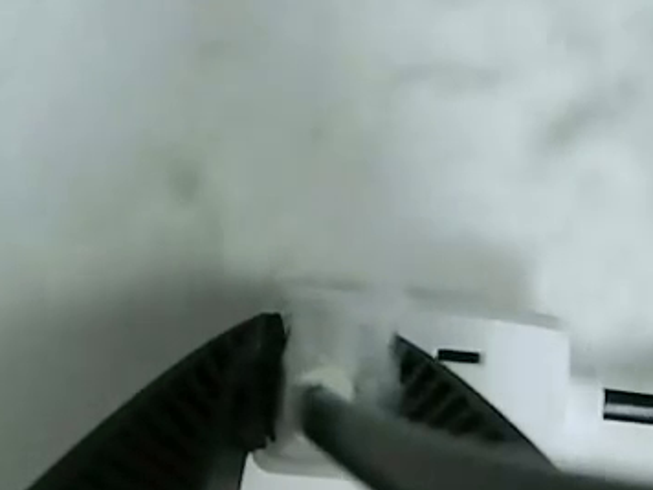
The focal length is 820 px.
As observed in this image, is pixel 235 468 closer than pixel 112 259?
Yes

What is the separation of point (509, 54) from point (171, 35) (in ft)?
0.18

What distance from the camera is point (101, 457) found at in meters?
0.10

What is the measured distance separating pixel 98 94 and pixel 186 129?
0.050 ft

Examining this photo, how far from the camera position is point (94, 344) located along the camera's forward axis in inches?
5.41

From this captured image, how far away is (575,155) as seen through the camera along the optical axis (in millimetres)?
139

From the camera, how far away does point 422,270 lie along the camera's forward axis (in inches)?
5.45

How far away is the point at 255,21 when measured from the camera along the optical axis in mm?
138

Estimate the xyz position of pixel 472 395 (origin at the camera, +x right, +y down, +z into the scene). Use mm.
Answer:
(20, 21, 113)

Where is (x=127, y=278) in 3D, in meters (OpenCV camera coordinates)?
(-0.033, 0.005, 0.137)

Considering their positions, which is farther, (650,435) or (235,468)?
(650,435)

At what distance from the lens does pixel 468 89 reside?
13.9cm

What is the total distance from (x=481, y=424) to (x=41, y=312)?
0.242 ft

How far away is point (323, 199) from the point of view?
138 millimetres

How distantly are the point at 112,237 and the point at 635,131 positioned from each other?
0.294 feet

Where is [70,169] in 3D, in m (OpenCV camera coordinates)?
(-0.042, -0.012, 0.137)

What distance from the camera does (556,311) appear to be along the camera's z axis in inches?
5.46

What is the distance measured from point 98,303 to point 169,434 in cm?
3.9

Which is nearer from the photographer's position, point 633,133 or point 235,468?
point 235,468

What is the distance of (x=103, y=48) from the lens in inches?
5.41
